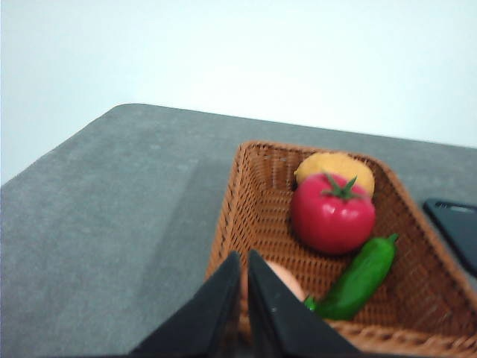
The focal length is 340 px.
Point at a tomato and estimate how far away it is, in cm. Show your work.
Pixel: (333, 215)
Edge pixels: (290, 204), (373, 223)
Apparent size = √((373 − 290)² + (223 − 204)²) = 85 px
True size ≈ 8.3 cm
Distance = focal length × true size ÷ apparent size = 340 × 8.3 ÷ 85 = 33.2 cm
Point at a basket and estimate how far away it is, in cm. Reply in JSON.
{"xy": [421, 312], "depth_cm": 27.6}
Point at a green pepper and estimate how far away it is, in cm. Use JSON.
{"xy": [363, 276], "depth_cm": 29.1}
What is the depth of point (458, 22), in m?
0.652
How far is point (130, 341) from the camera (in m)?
0.252
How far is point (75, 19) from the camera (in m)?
0.672
